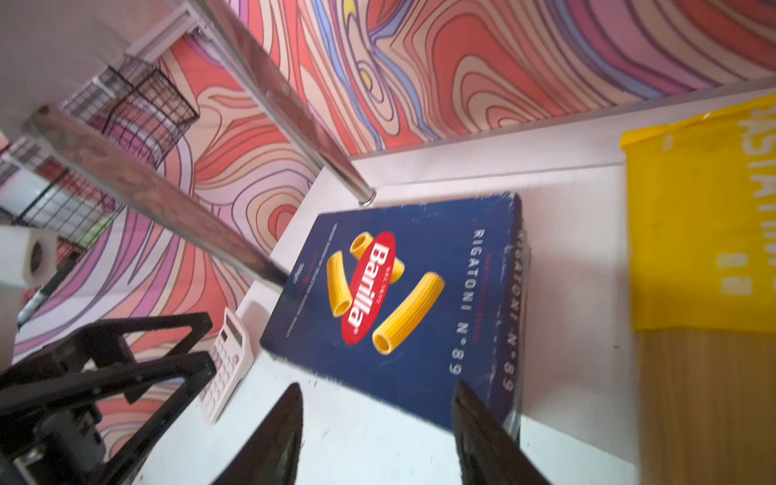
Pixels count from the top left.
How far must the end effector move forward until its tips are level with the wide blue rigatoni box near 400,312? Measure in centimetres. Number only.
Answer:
8.3
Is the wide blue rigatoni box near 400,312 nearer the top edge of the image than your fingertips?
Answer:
yes
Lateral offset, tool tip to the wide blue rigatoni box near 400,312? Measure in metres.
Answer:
right by 0.020
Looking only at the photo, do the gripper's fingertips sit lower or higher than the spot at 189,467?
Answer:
higher
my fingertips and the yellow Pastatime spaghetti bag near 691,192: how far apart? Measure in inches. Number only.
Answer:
8.4
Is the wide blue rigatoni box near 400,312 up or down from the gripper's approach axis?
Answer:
down
